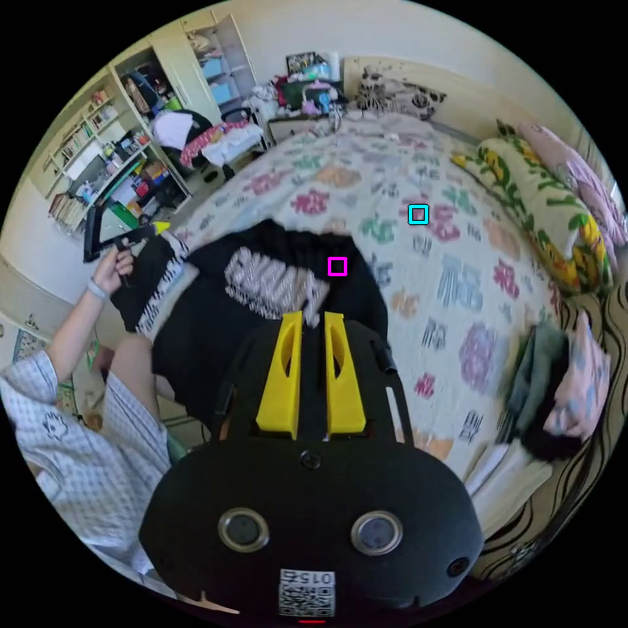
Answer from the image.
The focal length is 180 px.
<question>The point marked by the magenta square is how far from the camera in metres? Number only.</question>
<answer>0.443</answer>
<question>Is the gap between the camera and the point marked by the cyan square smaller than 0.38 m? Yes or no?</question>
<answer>No.</answer>
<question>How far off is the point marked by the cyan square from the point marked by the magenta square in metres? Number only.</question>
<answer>0.347</answer>
